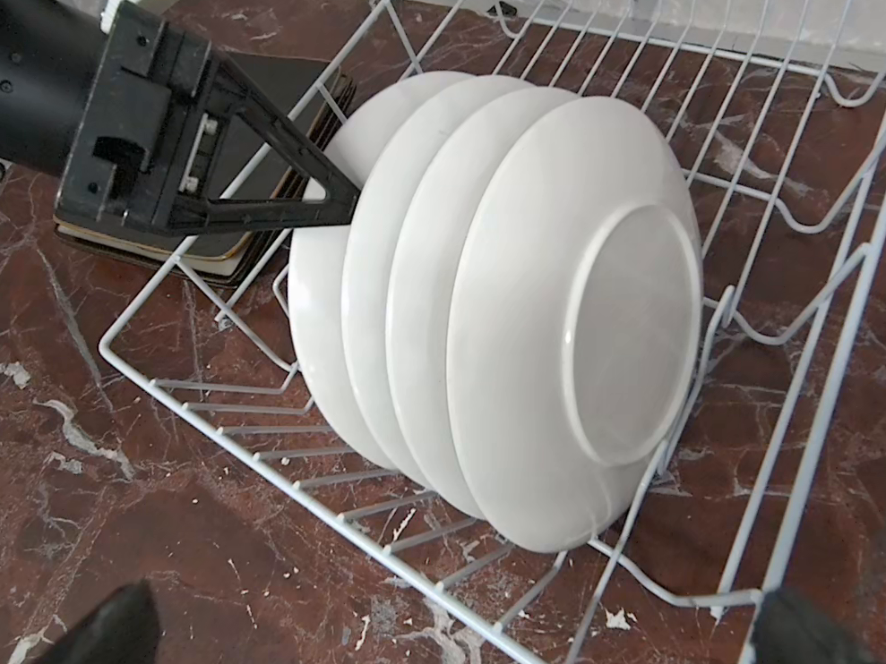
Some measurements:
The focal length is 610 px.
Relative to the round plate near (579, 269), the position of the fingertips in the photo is lower.
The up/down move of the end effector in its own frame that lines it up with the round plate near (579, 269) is 22mm down.
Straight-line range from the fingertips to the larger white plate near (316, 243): 182mm.
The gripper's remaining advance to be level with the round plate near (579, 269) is 154mm.
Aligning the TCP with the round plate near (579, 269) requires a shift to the right.
